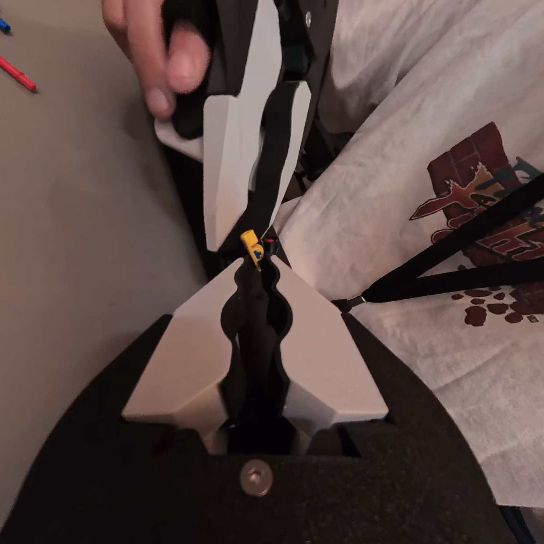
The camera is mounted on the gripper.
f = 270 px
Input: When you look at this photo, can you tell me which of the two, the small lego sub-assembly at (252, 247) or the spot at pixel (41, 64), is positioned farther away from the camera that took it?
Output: spot at pixel (41, 64)
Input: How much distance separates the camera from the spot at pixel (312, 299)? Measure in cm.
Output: 10.4
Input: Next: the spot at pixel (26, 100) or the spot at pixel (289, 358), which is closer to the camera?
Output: spot at pixel (289, 358)
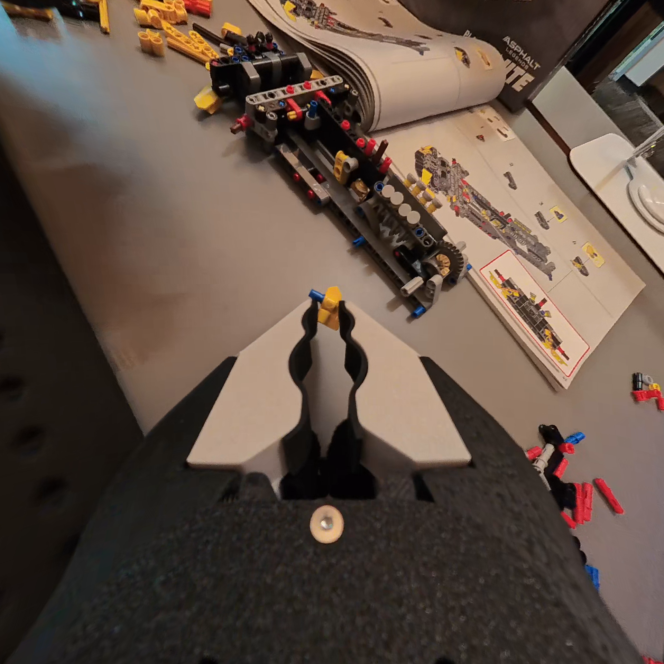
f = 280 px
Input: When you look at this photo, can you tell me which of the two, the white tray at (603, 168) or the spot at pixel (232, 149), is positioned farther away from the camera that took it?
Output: white tray at (603, 168)
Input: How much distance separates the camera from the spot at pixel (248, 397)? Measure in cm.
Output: 8.0
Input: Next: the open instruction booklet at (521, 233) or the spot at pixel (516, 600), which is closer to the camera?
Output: spot at pixel (516, 600)
